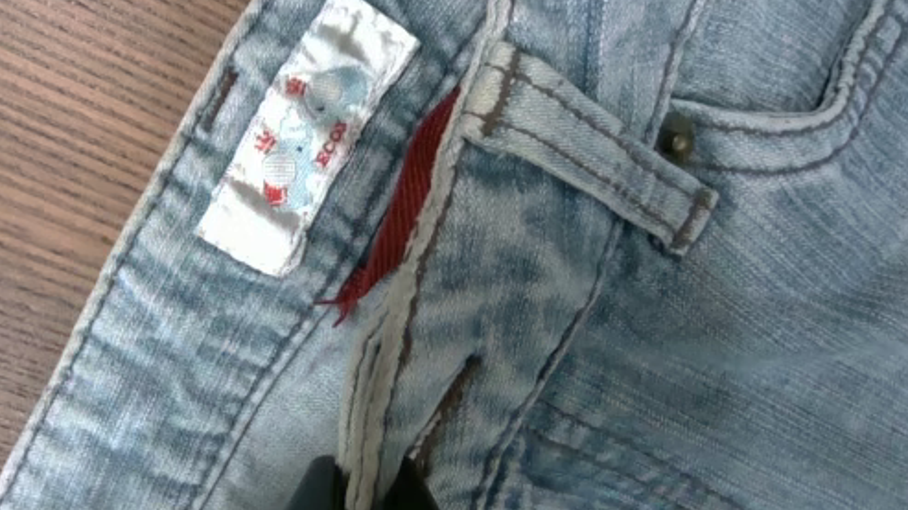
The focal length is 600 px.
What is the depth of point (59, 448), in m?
0.12
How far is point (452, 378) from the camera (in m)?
0.12
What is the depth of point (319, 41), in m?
0.10
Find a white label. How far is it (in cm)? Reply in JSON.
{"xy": [341, 69], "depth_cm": 10.4}
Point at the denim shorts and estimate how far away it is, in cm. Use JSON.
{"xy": [649, 347], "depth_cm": 12.9}
